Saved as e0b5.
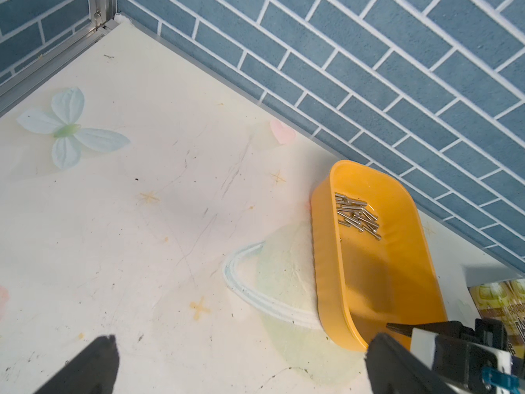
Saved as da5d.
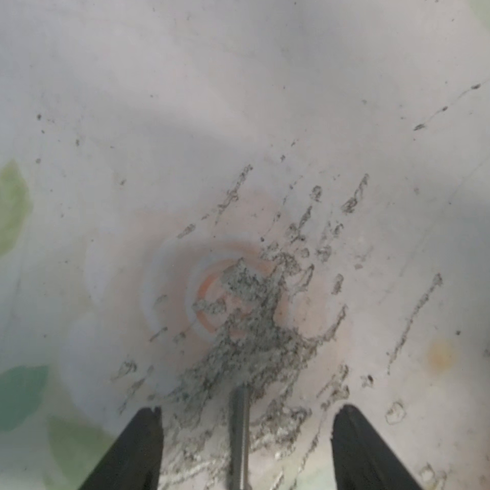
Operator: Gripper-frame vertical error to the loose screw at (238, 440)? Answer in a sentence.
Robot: Moving 2.8 centimeters down aligns it.
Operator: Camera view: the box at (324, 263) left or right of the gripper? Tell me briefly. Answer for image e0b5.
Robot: Going by the photo, right.
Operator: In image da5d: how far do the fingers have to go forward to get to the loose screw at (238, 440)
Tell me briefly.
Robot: Something like 1.0 centimeters.
